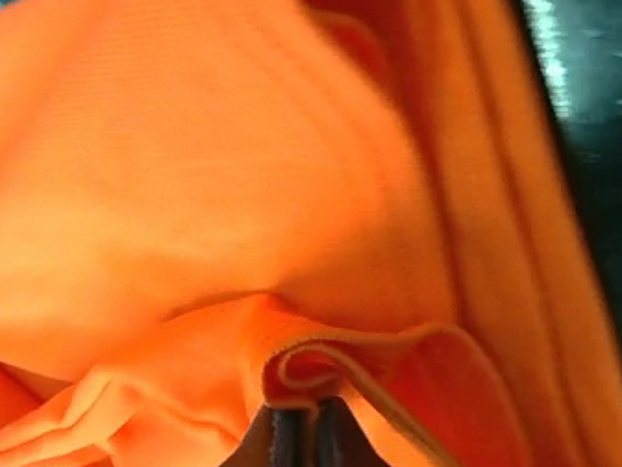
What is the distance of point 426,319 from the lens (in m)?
0.135

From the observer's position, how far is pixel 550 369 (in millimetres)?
130

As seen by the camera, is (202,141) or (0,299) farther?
(0,299)

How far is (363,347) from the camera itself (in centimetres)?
13.3

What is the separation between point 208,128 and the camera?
0.141 m

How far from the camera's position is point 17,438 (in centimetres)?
25.7

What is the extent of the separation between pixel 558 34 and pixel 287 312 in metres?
0.075

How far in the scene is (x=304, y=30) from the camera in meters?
0.116

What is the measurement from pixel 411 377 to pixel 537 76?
0.059 metres

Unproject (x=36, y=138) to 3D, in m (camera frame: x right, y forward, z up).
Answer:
(-0.065, 0.175, 0.022)

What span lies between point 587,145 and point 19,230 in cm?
15.1

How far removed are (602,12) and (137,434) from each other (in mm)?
169

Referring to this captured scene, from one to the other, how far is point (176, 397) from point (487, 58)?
0.367ft

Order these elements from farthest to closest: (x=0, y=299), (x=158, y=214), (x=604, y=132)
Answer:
(x=0, y=299)
(x=158, y=214)
(x=604, y=132)

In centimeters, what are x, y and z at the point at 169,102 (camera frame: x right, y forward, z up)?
(-2.7, 14.2, 2.5)

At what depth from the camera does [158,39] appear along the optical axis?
13.4 centimetres

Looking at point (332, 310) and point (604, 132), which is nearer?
point (604, 132)

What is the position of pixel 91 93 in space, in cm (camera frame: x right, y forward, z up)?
(-4.5, 15.3, 2.8)

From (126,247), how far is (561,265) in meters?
0.105

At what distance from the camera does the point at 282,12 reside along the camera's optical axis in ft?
0.381

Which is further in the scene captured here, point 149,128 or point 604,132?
point 149,128

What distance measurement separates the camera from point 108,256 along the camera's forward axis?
0.611 ft

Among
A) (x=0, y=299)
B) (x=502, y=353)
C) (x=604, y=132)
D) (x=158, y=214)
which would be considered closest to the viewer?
(x=604, y=132)
